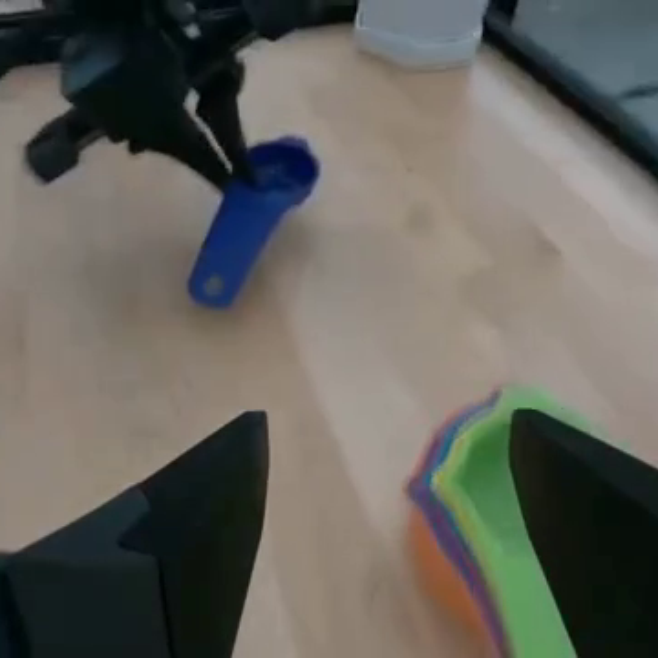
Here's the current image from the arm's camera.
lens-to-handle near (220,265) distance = 13 inches
